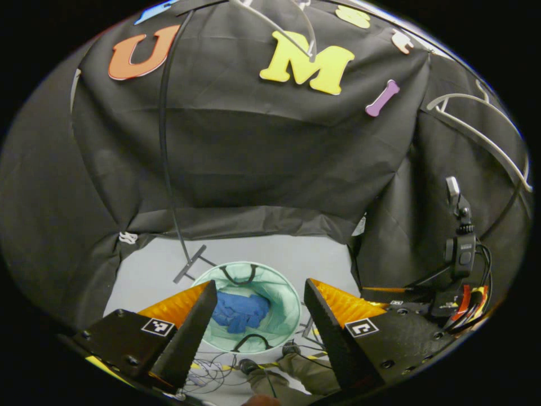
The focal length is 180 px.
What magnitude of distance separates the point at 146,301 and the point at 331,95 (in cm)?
146.0

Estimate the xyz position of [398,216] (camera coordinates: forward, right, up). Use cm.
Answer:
(88.9, 77.7, -8.5)

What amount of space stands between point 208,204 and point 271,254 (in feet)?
1.996

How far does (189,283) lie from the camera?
35.61 inches

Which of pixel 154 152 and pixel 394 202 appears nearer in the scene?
pixel 154 152

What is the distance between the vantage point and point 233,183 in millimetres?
808

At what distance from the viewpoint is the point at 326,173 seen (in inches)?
34.52

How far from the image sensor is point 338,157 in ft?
2.649

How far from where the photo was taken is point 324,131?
2.205 ft

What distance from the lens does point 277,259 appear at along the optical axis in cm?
119.8

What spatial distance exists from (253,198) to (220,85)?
63.3cm

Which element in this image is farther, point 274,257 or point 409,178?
point 274,257

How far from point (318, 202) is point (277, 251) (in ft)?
1.635

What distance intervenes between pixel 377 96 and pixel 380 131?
0.213 m

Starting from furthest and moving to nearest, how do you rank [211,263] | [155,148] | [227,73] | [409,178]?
[211,263] > [409,178] > [155,148] > [227,73]

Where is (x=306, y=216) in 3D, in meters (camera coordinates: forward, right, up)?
(1.163, 0.239, -0.098)

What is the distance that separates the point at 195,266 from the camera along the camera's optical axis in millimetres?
1002

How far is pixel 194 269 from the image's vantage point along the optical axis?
98.5 cm

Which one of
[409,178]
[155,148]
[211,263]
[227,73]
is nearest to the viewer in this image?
[227,73]

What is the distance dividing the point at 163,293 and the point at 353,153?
1347 mm

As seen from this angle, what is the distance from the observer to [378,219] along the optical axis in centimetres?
101.8

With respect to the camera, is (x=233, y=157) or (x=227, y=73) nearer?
(x=227, y=73)

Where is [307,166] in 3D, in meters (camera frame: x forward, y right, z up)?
(0.819, 0.174, 0.194)
